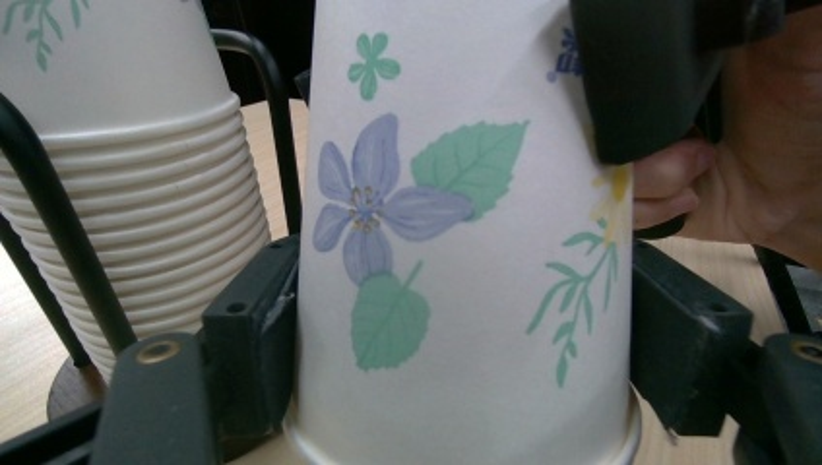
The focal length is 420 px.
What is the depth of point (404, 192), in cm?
5.2
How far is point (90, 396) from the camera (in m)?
0.158
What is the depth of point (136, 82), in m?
0.106
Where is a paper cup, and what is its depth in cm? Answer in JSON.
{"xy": [464, 314], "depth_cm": 5.2}
